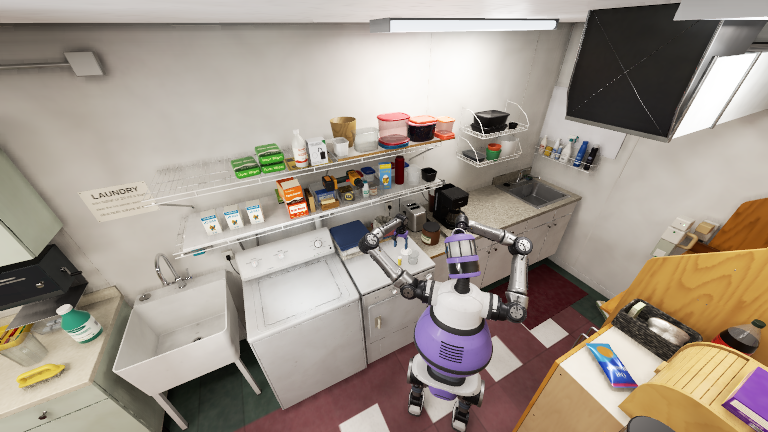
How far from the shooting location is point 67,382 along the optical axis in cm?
136.7

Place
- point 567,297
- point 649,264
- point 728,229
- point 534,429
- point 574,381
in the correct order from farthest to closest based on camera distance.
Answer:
point 567,297 → point 728,229 → point 534,429 → point 649,264 → point 574,381

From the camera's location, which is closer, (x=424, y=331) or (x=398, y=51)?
(x=424, y=331)

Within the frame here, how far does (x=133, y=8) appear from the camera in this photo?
0.723 meters

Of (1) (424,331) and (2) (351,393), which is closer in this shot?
(1) (424,331)

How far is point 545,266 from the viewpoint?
324.4cm

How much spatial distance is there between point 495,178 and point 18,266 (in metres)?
3.581

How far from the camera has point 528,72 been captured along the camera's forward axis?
2523mm

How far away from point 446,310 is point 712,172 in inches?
90.12

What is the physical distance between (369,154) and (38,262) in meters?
1.849

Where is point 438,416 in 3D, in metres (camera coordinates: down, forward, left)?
(1.469, 1.994, -0.399)

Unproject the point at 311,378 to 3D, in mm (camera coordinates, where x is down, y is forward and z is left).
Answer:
(1187, 1988, 529)

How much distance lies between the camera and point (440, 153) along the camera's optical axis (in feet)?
8.263

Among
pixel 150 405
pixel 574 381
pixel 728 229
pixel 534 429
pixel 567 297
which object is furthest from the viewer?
pixel 567 297

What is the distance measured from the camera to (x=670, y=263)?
4.385ft

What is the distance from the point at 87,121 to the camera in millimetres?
1371

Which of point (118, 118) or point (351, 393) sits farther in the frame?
point (351, 393)

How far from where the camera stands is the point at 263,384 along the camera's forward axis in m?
2.201

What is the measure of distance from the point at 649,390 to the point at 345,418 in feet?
5.944

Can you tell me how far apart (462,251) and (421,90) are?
4.705 ft

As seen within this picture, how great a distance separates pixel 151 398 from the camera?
1848 mm

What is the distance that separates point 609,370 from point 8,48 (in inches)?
116.07

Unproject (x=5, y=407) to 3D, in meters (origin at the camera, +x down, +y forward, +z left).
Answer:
(0.899, 1.278, 1.777)
